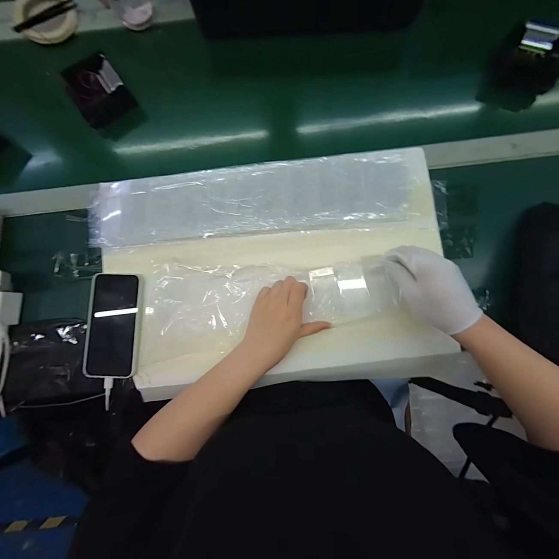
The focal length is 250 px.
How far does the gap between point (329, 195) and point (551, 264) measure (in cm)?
33.1

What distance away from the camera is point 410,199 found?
38.5 cm

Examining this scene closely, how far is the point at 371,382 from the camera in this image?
0.469 meters

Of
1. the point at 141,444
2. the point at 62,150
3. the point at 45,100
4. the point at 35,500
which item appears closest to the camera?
the point at 141,444

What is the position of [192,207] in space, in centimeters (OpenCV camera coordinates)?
(-13.5, -11.2, 38.3)

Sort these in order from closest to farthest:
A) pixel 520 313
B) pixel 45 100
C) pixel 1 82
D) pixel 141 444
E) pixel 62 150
pixel 141 444 → pixel 520 313 → pixel 1 82 → pixel 45 100 → pixel 62 150

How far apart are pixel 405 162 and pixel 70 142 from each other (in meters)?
0.781

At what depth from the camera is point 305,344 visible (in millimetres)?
377

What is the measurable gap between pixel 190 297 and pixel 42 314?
0.234 m

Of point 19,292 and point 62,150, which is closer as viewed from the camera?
point 19,292

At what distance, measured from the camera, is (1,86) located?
1.653 ft

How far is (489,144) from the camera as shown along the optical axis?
0.416 meters

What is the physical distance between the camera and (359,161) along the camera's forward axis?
382mm

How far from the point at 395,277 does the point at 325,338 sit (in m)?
0.136

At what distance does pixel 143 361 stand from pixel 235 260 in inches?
8.73

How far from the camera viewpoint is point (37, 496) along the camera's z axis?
3.182ft

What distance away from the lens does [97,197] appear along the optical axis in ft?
1.322

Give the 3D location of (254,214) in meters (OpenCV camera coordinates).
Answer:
(-0.038, -0.099, 0.378)

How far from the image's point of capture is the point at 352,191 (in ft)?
1.249

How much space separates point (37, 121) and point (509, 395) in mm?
1000

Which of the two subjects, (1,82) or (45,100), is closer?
(1,82)

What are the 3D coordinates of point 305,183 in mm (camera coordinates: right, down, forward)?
(41, -148, 380)

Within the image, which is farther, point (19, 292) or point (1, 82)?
point (1, 82)
